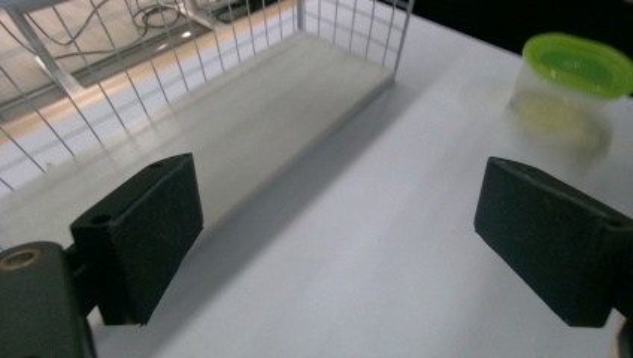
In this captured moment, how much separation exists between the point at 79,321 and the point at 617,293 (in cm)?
9.6

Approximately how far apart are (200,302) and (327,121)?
199 millimetres

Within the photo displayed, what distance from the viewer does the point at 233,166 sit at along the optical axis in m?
0.29

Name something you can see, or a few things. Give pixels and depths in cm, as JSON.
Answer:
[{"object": "green-lidded cup", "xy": [571, 79], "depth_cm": 31.4}]

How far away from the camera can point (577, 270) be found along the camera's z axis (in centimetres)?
6.7

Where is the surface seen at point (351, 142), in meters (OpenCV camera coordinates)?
(0.036, -0.038, 0.330)

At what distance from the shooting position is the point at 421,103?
1.218 ft

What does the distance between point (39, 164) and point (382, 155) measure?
311 mm

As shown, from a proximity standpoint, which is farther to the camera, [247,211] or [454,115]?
[454,115]

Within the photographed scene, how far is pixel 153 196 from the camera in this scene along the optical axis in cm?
7.3

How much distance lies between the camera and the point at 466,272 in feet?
0.82

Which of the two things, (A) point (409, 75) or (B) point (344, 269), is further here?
(A) point (409, 75)

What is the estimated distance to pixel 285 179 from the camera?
298mm

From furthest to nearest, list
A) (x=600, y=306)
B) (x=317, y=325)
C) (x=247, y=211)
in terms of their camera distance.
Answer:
(x=247, y=211) > (x=317, y=325) > (x=600, y=306)

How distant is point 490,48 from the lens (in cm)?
45.0

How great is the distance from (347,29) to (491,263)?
363mm

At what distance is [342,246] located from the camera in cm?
25.9

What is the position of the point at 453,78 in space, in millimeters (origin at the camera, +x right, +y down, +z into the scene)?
(171, -127, 404)
